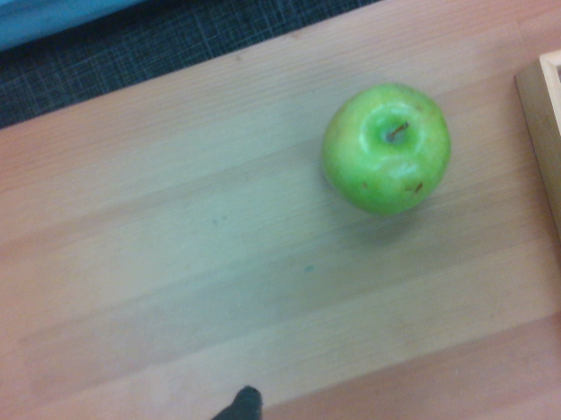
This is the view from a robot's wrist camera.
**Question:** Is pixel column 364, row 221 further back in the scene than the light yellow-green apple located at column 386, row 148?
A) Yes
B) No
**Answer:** A

